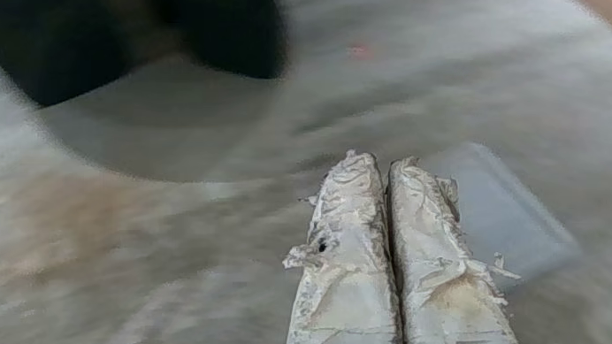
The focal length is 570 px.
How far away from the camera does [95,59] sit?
1264 mm

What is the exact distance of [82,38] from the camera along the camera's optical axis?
1219 millimetres

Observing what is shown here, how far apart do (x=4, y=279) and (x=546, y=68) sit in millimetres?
1081

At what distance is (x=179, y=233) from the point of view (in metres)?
0.97

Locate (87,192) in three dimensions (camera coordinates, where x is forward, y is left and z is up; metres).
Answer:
(1.073, 0.406, -0.040)

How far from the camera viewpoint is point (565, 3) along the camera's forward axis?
1308mm

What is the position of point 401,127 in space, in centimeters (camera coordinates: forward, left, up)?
(107.9, -18.0, 8.2)

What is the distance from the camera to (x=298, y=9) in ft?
4.69

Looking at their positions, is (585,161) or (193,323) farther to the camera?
(585,161)

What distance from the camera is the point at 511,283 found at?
31.95 inches

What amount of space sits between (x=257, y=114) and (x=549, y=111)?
0.56m

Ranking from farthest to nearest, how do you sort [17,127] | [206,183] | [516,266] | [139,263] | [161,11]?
[161,11] → [17,127] → [206,183] → [139,263] → [516,266]

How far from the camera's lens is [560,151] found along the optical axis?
3.218ft

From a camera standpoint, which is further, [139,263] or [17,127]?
[17,127]

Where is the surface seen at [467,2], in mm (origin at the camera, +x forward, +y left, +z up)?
(1358, -383, 400)

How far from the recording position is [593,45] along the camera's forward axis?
1.18 m

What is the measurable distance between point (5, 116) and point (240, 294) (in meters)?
0.76

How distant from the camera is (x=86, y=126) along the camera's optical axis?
121.7 centimetres

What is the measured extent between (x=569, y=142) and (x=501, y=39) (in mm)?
342

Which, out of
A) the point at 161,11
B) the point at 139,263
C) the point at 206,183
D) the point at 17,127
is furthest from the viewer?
the point at 161,11

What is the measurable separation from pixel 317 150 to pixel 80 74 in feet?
1.88

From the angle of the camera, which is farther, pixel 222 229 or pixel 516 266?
pixel 222 229

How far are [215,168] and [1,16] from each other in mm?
496
